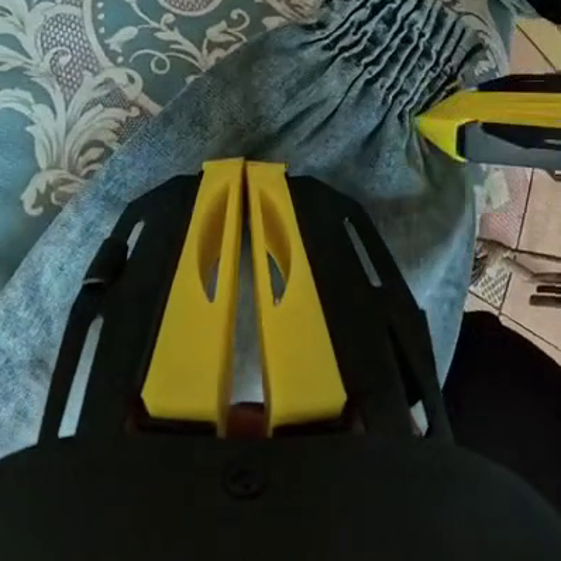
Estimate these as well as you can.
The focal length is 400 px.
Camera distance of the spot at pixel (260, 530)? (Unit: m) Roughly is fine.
That's 0.05 meters.
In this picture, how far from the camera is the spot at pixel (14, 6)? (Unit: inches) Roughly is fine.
Depth: 6 inches.
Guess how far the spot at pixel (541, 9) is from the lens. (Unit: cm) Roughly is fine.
It's about 26 centimeters away.
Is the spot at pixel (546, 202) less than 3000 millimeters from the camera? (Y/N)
Y.
